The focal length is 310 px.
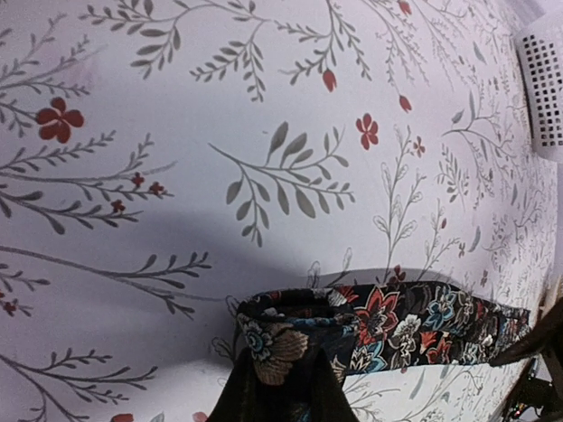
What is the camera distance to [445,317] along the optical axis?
174 millimetres

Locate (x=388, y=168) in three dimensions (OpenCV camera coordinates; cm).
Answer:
(5.4, -2.1, 14.9)

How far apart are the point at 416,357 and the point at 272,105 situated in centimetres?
16.5

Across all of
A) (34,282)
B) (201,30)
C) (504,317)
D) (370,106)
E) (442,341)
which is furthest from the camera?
(504,317)

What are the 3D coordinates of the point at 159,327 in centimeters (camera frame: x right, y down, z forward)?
(-4.1, 3.9, 9.2)

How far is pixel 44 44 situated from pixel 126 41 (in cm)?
2.8

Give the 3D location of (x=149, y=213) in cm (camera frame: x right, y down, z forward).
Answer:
(-4.1, 0.1, 9.0)

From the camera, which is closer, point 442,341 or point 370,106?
point 370,106

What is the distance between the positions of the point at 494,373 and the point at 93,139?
1.551 feet

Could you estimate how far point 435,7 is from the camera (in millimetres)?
184

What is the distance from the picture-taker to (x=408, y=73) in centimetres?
15.9

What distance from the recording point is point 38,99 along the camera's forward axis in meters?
0.069

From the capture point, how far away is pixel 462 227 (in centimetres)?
19.9

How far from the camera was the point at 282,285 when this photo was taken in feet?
0.386

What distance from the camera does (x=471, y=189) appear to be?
8.15 inches

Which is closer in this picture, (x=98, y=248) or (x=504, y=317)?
(x=98, y=248)

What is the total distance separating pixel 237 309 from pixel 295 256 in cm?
3.4

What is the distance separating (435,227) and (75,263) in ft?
0.612

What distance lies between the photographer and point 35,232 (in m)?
0.071

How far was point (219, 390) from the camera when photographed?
10.4 cm

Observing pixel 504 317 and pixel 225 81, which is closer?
pixel 225 81

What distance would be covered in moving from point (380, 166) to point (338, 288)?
6.3 centimetres

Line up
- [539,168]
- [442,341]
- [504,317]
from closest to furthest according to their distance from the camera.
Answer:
[442,341], [504,317], [539,168]
